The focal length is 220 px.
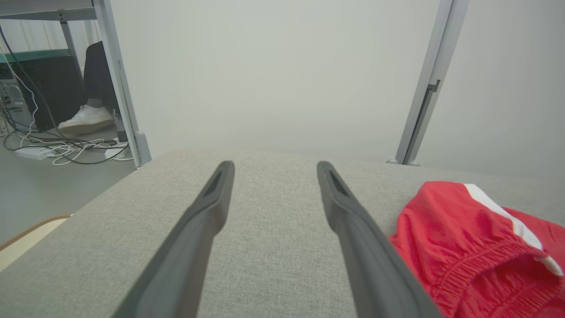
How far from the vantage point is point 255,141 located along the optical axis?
30.93 inches

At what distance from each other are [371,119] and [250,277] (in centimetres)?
60.7

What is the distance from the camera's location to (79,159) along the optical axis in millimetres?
1085

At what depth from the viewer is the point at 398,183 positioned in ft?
1.181

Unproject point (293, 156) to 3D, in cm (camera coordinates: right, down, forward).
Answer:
(2.2, 0.5, 45.1)

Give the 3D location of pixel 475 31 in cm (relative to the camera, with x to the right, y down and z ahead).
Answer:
(49.7, -31.7, 53.2)

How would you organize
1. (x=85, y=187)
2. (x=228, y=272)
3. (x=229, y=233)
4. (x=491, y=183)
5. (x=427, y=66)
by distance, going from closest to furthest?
1. (x=228, y=272)
2. (x=229, y=233)
3. (x=491, y=183)
4. (x=427, y=66)
5. (x=85, y=187)

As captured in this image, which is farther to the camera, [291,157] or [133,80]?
[133,80]

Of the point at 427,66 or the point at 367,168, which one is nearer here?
the point at 367,168

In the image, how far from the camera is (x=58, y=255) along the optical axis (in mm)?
229

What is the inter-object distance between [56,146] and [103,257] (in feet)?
4.681

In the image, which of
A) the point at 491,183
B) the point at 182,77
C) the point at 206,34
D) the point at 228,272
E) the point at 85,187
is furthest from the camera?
the point at 85,187

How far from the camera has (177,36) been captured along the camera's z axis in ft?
2.187

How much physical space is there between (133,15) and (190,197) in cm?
70.0

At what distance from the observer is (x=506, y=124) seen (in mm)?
612

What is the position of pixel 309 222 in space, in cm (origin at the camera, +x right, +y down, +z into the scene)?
(3.3, 8.6, 27.1)

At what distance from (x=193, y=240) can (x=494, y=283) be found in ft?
0.831

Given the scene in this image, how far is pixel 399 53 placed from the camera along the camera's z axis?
0.584 metres

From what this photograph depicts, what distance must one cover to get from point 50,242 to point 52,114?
65.77 inches

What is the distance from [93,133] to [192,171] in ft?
4.663

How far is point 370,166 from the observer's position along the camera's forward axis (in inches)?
16.56

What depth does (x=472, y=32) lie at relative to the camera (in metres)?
0.533

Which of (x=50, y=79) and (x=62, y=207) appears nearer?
(x=62, y=207)
